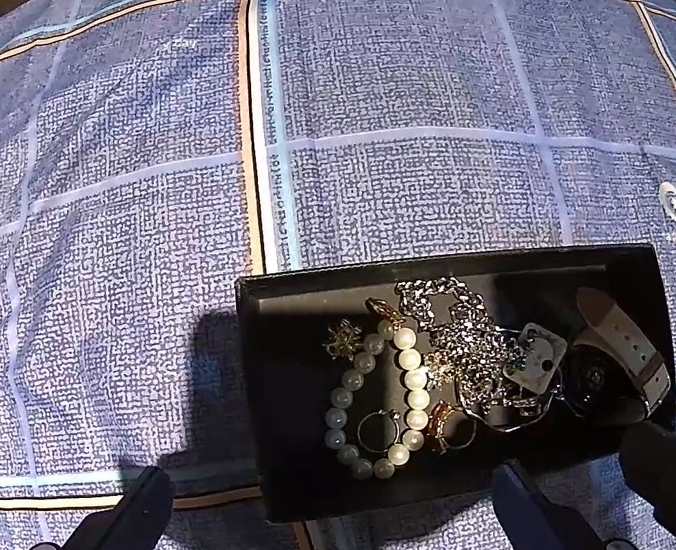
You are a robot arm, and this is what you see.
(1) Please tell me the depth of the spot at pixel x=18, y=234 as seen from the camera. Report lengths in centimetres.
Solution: 19.5
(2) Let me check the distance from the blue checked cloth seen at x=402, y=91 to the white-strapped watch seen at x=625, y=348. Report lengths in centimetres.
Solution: 17.3
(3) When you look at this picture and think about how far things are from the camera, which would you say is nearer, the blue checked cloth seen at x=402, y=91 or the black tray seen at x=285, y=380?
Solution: black tray
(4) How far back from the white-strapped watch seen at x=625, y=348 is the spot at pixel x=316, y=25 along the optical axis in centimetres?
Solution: 8.6
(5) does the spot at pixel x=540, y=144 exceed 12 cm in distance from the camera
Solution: Yes
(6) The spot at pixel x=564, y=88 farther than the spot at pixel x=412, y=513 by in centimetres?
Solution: 5.1
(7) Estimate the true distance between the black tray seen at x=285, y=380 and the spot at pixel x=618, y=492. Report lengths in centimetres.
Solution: 20.0
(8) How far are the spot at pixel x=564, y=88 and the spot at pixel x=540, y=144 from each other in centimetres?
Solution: 5.5
